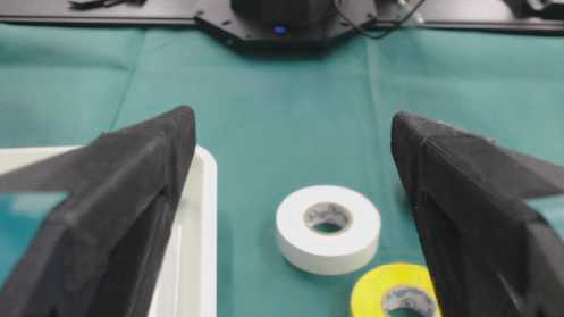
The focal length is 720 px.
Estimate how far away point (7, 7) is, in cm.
87.3
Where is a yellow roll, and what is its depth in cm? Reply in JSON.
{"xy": [389, 288], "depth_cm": 47.2}
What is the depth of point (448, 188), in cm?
13.1
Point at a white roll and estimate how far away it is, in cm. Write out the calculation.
Pixel: (327, 225)
Edge pixels: (277, 230), (379, 230)
Apparent size = 379 - 277 = 102 px
Real size ≈ 7.3 cm
Depth = focal length × real size / apparent size = 720 × 7.3 / 102 = 51.5 cm
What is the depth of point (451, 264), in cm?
13.8
